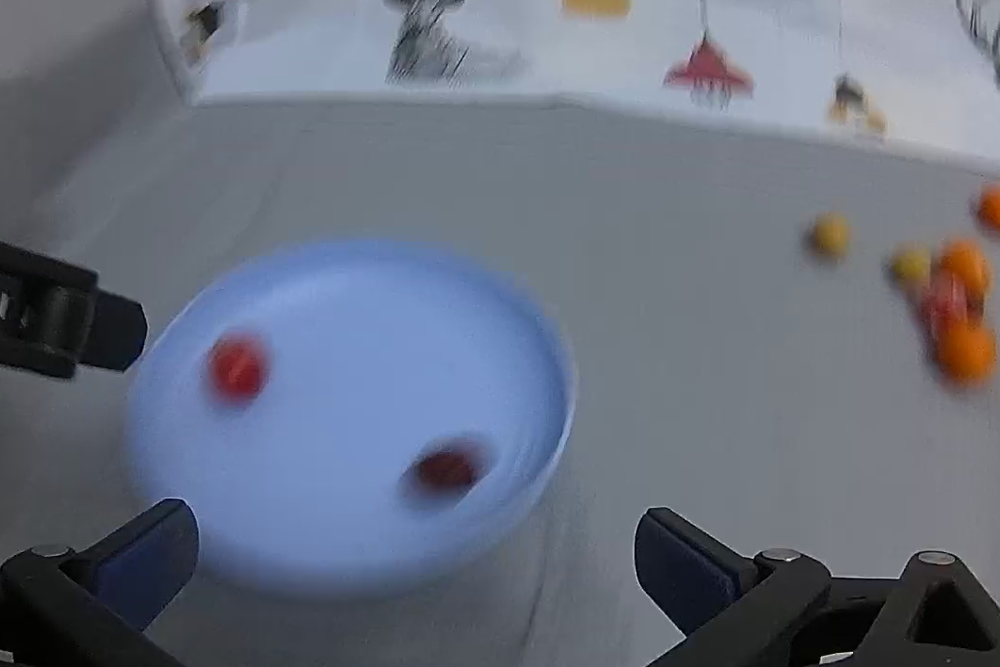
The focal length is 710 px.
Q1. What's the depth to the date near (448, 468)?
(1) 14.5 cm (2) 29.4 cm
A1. 2

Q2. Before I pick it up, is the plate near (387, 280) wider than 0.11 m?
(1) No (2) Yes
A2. 2

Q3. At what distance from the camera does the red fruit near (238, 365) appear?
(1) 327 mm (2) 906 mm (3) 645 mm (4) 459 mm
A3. 1

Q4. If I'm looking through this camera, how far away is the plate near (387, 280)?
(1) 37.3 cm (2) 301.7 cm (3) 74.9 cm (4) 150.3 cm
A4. 1

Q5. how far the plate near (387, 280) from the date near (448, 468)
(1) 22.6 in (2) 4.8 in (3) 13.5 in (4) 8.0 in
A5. 2

